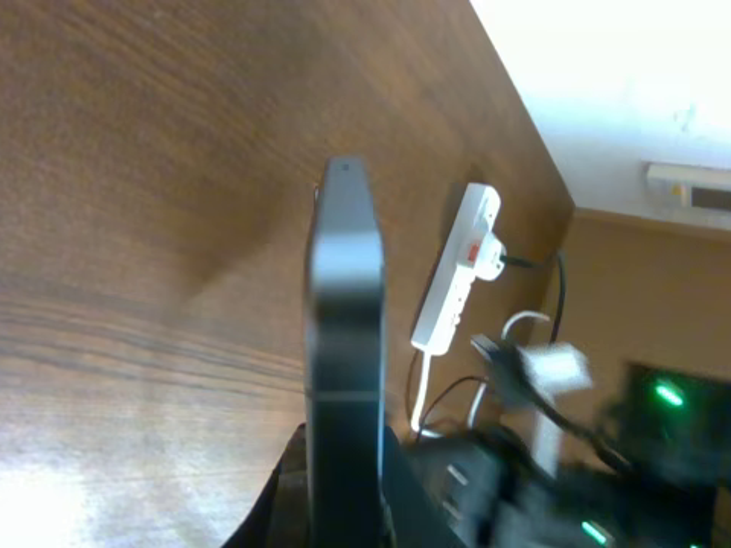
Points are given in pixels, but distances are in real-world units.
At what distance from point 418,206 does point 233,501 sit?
327 millimetres

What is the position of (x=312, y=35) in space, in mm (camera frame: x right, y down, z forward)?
(-38, -171, 352)

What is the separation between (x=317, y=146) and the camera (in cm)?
38.3

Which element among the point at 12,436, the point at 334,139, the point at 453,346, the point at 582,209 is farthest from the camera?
the point at 582,209

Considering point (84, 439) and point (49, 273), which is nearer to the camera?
point (49, 273)

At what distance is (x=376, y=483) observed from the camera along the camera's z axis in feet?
0.217

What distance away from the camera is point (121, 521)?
32.7 centimetres

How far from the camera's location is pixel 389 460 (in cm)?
7.5

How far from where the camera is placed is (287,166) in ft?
1.195

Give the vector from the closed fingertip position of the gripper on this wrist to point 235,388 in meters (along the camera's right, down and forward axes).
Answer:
(-0.096, 0.055, 0.283)

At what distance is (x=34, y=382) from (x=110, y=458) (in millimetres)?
78

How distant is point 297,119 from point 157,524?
0.312 metres

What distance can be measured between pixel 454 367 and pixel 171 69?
538mm

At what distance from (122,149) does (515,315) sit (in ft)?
2.263

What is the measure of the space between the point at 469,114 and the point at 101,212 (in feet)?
1.358

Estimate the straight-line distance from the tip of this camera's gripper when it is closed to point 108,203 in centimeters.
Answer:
23.4

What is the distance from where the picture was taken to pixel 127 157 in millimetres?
271

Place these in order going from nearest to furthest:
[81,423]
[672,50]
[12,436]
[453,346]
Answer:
[12,436] → [81,423] → [672,50] → [453,346]

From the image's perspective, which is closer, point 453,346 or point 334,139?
point 334,139

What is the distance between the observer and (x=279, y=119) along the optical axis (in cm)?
34.8

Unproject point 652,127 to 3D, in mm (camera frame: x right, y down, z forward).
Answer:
(343, -176, 597)

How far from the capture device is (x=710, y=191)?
66.5 centimetres

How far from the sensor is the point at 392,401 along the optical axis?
0.575 meters

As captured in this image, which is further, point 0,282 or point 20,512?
point 20,512

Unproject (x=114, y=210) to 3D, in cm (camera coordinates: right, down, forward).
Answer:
(-14.1, -3.6, 27.3)

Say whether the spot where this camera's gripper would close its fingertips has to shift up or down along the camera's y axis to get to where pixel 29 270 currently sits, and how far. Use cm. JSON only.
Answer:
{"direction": "up", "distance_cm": 3.6}

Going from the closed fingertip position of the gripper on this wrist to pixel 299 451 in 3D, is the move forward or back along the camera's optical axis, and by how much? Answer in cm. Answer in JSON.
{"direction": "back", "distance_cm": 1.7}
